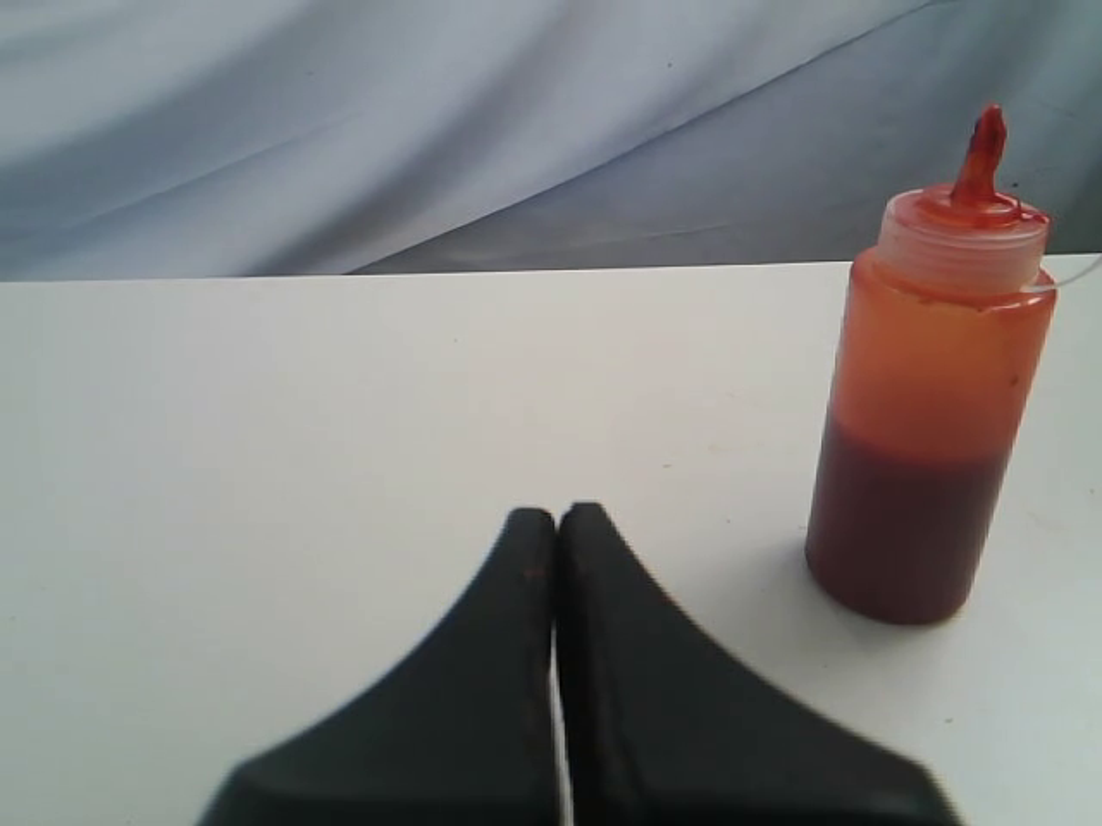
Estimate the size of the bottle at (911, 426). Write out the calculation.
True size ≈ 20.3 cm
Opposite edges: (857, 609), (1002, 121)
Size in pixels = √((1002 - 857)² + (609 - 121)²) = 509 px
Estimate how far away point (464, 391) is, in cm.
53.8
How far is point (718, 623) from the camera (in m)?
0.366
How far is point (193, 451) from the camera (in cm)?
48.9
